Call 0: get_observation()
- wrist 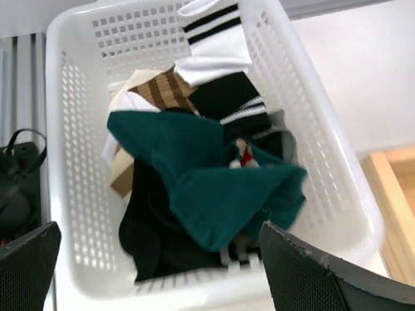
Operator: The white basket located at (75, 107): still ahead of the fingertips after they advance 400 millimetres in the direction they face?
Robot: No
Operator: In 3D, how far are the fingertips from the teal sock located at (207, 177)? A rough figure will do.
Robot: The straight-line distance between the gripper tips and the teal sock located at (207, 177) is 148 millimetres.
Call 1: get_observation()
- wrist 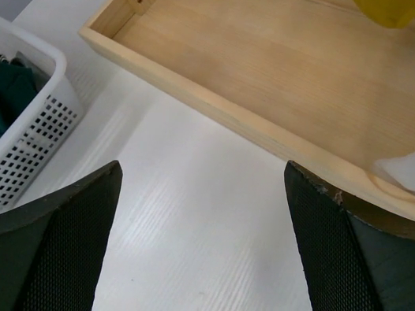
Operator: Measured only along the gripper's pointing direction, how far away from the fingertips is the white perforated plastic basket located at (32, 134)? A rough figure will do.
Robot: Along the gripper's pointing direction, the white perforated plastic basket located at (32, 134) lies ahead of the fingertips by 158 millimetres.
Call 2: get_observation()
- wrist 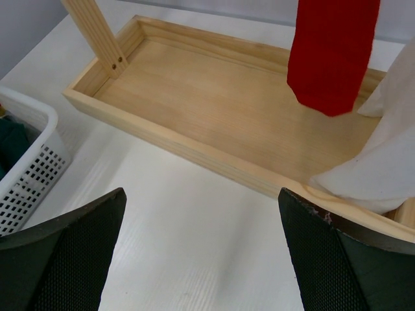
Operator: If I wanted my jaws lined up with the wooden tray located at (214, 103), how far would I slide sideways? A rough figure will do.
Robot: The sideways correction needed to align the end effector with the wooden tray located at (214, 103) is 17 millimetres to the right.
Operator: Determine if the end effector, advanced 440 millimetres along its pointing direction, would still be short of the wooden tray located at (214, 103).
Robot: No
